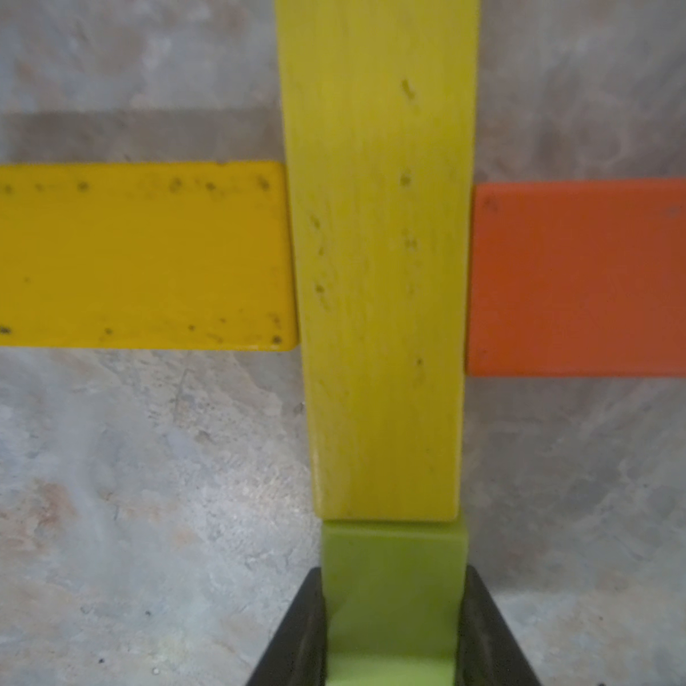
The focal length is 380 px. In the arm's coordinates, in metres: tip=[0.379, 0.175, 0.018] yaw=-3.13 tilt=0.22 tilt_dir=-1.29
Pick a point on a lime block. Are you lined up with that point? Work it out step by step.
Lime block: at (393, 599)
Going straight down, the gripper lands at: (391, 583)
Error right in the picture ~ 0.002 m
Error up in the picture ~ 0.009 m (as if seen from straight overhead; perspective puts the point's pixel below the landing spot)
Picture right, in the arm's axes = (cos(yaw), sin(yaw)) = (cos(-3.13), sin(-3.13)) = (-1.000, -0.012)
Picture up, in the arm's axes = (-sin(yaw), cos(yaw)) = (0.012, -1.000)
Move = error right * picture right + error up * picture up = 0.002 * (-1.000, -0.012) + 0.009 * (0.012, -1.000) = (-0.002, -0.009) m
Goal = tip + move = (0.379, 0.175) + (-0.002, -0.009) = (0.377, 0.166) m
Length of the move = sqrt((-0.002)**2 + (-0.009)**2) = 0.009 m
Lined up (within 0.02 m)? 0.009 < 0.02, so yes
